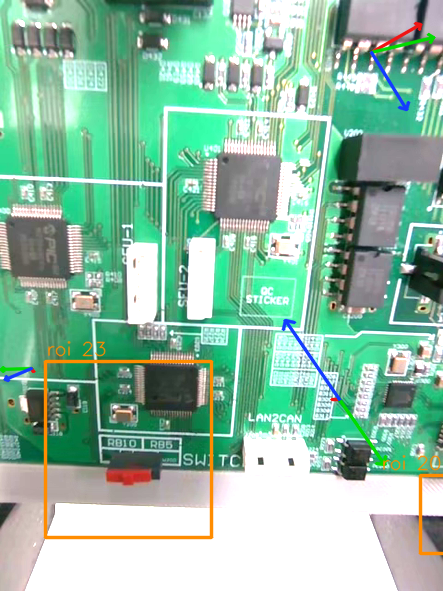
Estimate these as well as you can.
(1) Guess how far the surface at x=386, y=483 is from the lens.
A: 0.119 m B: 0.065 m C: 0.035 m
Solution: B
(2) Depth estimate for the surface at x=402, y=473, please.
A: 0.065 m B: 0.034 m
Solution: A
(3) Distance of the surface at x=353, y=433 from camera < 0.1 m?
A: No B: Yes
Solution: B
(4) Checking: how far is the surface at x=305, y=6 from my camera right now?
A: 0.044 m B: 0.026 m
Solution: A
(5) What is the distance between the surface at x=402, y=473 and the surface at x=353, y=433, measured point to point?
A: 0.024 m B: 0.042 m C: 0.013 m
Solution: C
